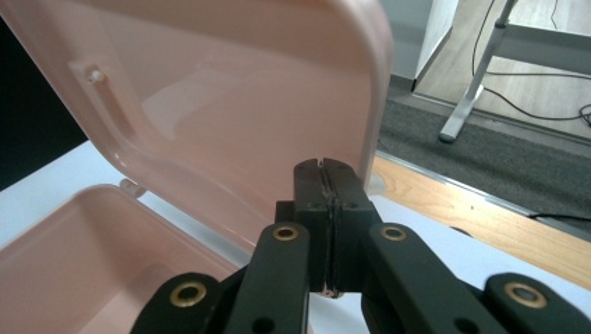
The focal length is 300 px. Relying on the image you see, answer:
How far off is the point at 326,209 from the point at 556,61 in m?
1.627

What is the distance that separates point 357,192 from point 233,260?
27.4 centimetres

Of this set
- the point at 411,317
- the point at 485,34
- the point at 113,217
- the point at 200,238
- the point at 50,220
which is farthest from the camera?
the point at 485,34

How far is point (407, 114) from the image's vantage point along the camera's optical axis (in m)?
1.485

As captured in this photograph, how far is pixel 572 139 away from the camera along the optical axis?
50.96 inches

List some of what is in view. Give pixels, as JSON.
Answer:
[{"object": "lid", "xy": [230, 98]}]

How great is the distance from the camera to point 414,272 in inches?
2.23

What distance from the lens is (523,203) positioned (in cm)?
108.4

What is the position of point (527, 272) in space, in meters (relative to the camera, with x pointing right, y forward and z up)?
(0.233, 0.301, -0.106)

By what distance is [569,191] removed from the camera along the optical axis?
1.113 meters

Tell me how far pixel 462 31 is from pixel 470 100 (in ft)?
3.008

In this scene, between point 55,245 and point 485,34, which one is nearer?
point 55,245

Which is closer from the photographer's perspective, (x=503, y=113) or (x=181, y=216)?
(x=181, y=216)

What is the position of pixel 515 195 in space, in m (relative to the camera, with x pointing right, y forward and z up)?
(0.813, 1.111, -0.107)

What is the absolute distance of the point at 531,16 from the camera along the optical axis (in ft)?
6.635

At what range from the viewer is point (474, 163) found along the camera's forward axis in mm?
1230

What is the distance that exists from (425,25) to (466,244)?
1352mm

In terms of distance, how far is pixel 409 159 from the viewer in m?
1.273
